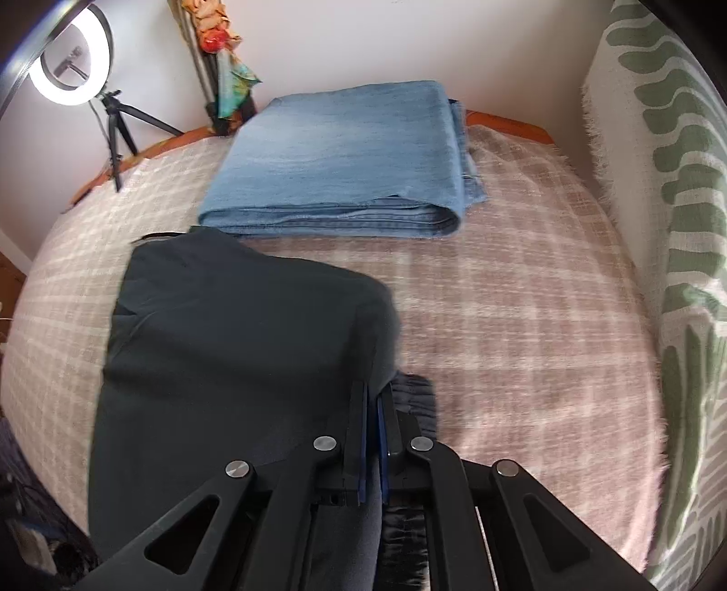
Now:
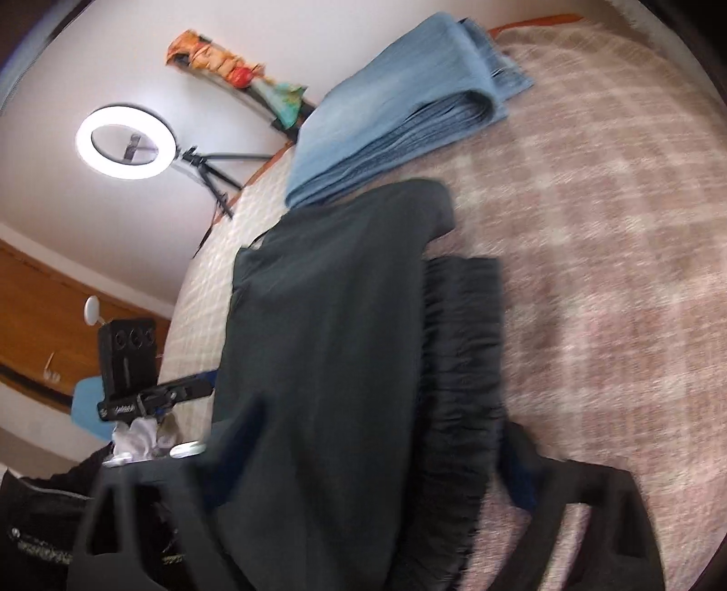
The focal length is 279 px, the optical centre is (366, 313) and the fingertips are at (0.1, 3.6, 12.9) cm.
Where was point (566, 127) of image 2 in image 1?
[501, 261]
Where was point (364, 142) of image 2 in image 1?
[314, 195]
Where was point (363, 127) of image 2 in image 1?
[314, 171]
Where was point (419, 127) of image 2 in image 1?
[377, 211]
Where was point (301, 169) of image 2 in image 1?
[229, 186]
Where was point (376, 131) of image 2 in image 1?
[331, 189]
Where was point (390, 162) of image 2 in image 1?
[331, 229]
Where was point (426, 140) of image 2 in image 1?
[376, 224]
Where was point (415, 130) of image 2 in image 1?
[372, 211]
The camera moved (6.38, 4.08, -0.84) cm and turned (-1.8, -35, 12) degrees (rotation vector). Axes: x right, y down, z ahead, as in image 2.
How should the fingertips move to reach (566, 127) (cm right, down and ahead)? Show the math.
Match in image 1: (501, 261)
Lens distortion: too large to triangulate
Estimated depth ≈ 11.4 cm
Right of the camera ≈ 13.1 cm
Down from the camera ≈ -12.1 cm
Offset = (right, down, depth) − fingertips = (13.1, -12.1, 11.4) − (0.1, 3.6, 12.9) = (13.0, -15.7, -1.5) cm
Would closing now pinch that exact spot? no
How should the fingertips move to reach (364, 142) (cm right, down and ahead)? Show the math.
Match in image 1: (314, 195)
Lens distortion: large, but it has little effect on this depth
Corrected for the turn = (314, 195) rotated by (1.8, 35, -12) degrees = (464, 173)
Disparity in x = 464 − 364 = 100 px
Pixels from centre = 464 − 366 = 98 px
Depth = (focal length × move right − pixels from centre × move ahead) ÷ disparity = (279 × 6.38 − 98 × (-0.84)) ÷ 100 = (1780.02 − (-82.32)) ÷ 100 = 1862.34 ÷ 100 = 18.6 cm
Right of the camera ≈ -0.1 cm
Down from the camera ≈ -13.2 cm
Offset = (right, down, depth) − fingertips = (-0.1, -13.2, 18.6) − (0.1, 3.6, 12.9) = (-0.2, -16.8, 5.7) cm
Would closing now pinch that exact spot? no
